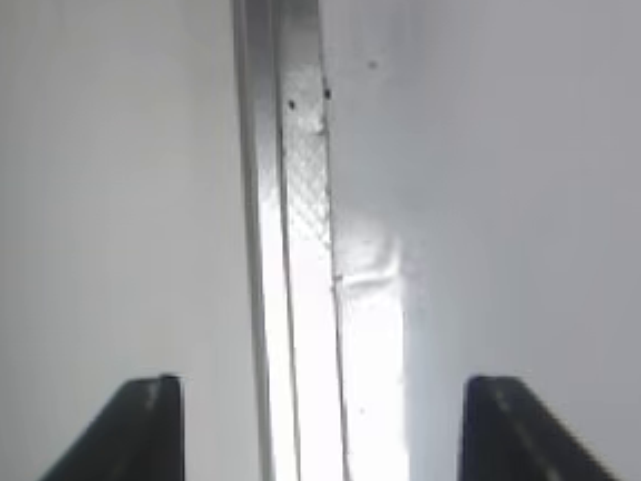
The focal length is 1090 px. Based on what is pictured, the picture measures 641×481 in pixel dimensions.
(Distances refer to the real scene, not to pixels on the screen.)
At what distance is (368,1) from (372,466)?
108 millimetres

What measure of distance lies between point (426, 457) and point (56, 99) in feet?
0.390

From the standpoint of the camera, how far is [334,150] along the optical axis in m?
0.244

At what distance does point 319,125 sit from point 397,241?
32mm

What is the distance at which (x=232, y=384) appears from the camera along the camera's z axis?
255 mm

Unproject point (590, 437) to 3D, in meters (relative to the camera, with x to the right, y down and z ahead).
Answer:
(0.064, 0.046, 0.266)

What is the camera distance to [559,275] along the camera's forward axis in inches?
10.11

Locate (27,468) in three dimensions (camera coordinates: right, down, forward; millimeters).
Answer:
(-67, 52, 254)

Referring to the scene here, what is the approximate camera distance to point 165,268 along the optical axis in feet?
0.812

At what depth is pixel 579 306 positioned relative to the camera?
259 millimetres

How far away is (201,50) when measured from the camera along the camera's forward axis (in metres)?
0.238

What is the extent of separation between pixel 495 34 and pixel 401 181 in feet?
0.127

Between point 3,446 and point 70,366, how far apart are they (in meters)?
0.024

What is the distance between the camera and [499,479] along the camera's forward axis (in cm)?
10.1

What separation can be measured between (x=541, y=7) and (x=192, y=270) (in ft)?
0.322

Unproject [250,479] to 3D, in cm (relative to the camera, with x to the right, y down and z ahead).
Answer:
(-1.7, 5.6, 26.0)

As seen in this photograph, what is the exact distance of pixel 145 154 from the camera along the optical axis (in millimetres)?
241

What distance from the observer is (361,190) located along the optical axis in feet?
0.811
